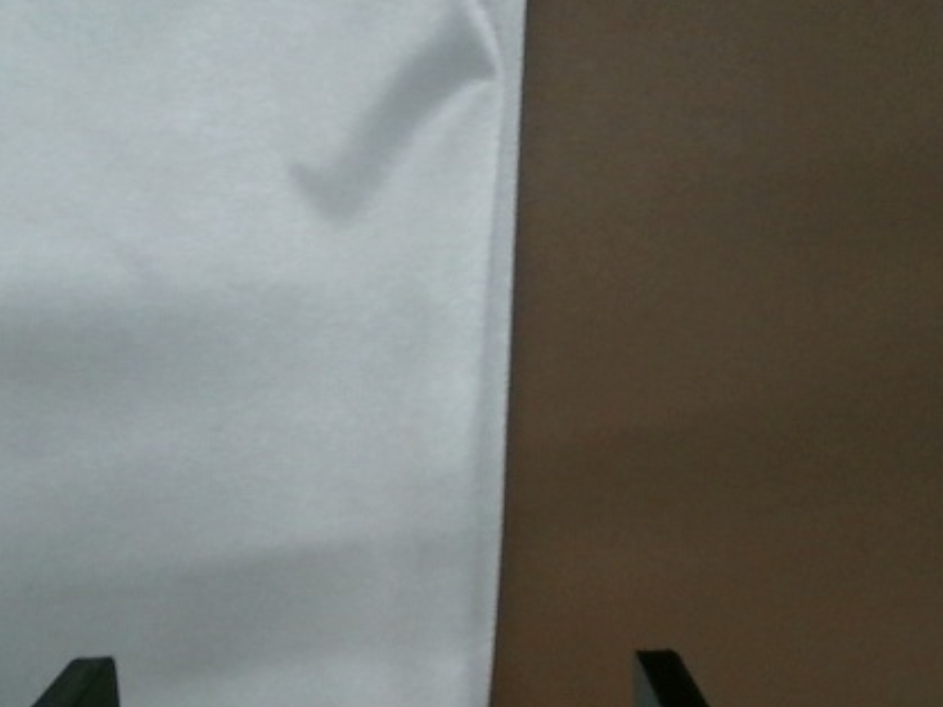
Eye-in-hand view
Along the line the hand is pointing, how far ahead of the fingertips does the cloth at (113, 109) lie?
4 inches

how much up/down does the arm need to go, in the gripper's frame, to face the cloth straight on
5 inches up

Is the cloth located on the left relative to the gripper in this image? Reply YES or NO.
YES

